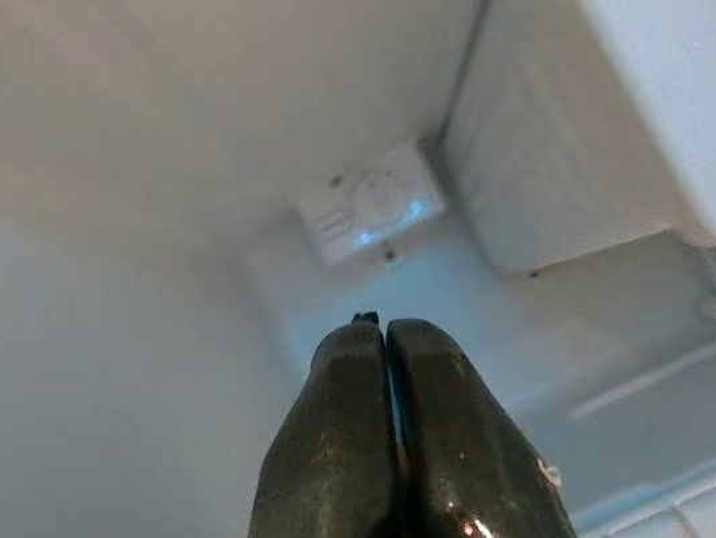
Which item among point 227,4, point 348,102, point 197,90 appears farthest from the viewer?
point 348,102

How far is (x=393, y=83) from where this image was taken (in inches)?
9.97

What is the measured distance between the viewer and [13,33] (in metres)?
0.136

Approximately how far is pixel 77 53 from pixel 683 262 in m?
0.359

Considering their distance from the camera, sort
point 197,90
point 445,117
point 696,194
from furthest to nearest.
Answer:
point 445,117 → point 197,90 → point 696,194

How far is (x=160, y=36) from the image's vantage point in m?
0.159

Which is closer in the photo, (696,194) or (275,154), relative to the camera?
(696,194)

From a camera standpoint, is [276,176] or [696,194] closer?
[696,194]

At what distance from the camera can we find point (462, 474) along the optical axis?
0.197 feet

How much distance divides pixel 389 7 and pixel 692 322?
0.288m

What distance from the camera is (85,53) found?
0.153m

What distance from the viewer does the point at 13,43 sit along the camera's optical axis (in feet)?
0.454

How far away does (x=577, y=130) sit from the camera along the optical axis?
0.169 metres

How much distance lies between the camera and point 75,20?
0.141 meters

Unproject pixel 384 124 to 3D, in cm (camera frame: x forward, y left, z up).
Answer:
(29.4, -1.4, 7.8)

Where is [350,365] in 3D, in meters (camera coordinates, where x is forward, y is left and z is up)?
(0.073, 0.001, -0.013)

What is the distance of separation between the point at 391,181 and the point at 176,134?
15.5 centimetres

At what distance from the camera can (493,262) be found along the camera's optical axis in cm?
36.3

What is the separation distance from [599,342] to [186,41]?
31.0 cm

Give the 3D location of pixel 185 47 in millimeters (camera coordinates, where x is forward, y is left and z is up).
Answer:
(168, 54, 69)

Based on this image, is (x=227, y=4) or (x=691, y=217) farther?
(x=227, y=4)

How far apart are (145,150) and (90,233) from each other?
51 mm

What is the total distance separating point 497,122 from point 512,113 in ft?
0.072
